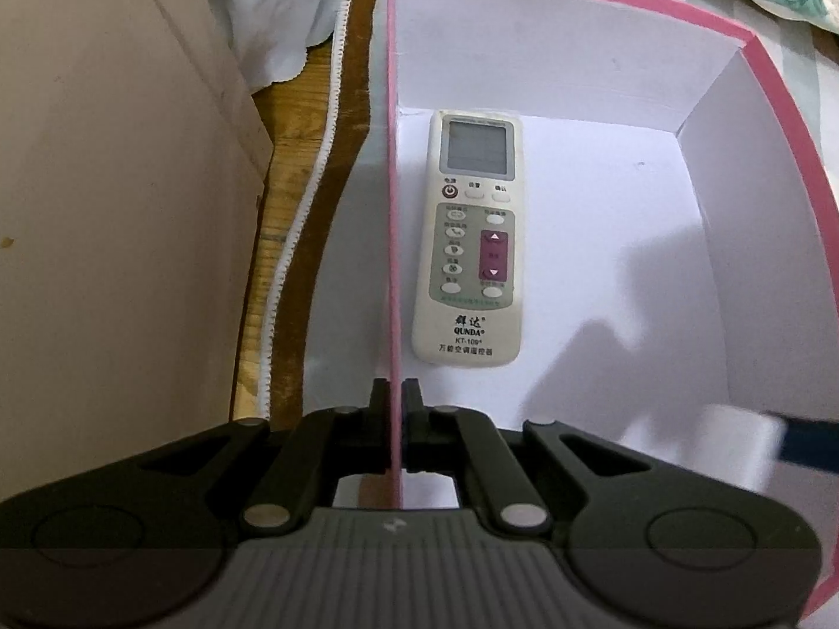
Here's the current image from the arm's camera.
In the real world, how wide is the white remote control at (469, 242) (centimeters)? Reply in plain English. Roughly 5.1 centimeters.
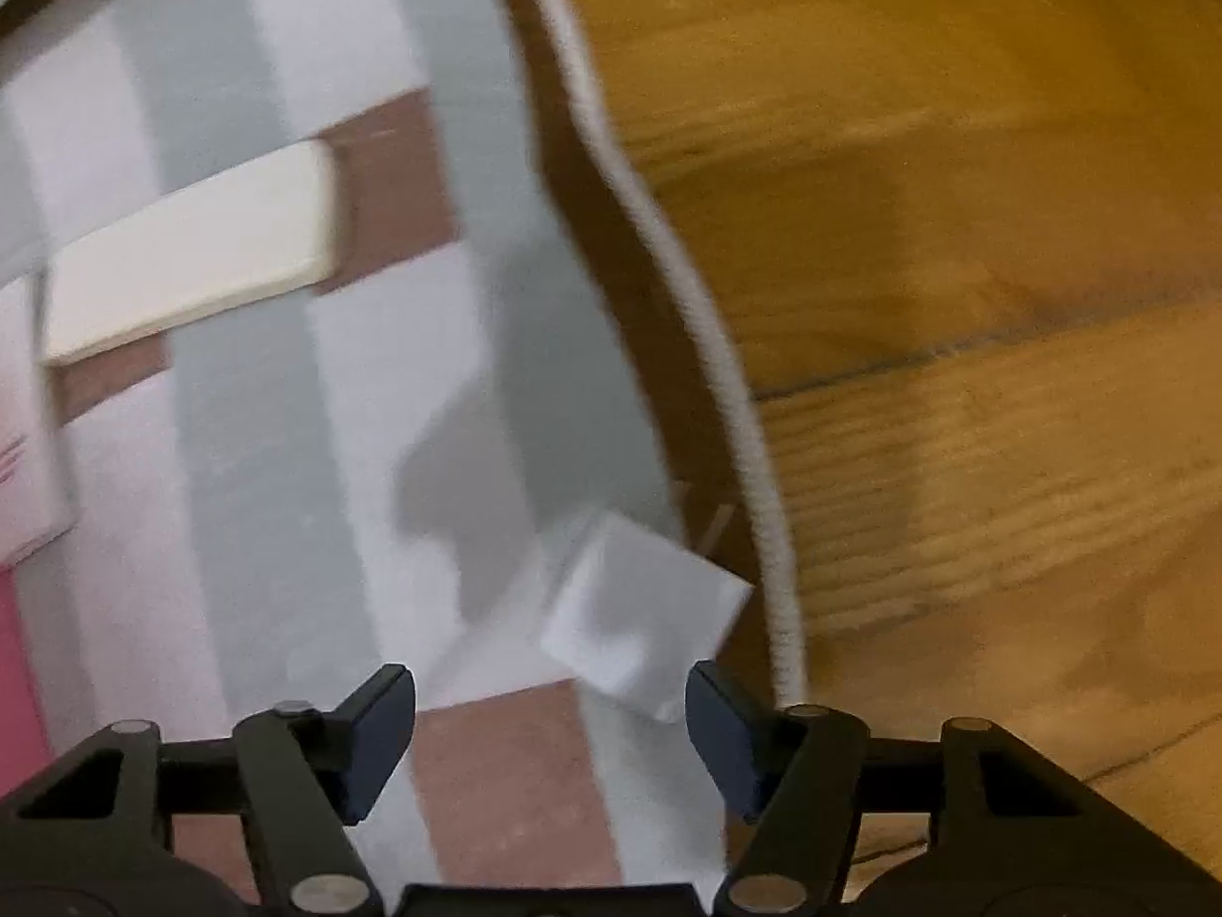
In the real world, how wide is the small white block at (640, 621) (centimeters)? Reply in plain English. Roughly 4.2 centimeters.
